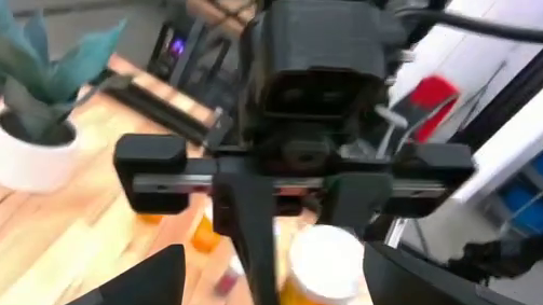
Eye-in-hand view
Distance from the claw tips to the white cap located at (327, 251) is estimated at two centimetres.
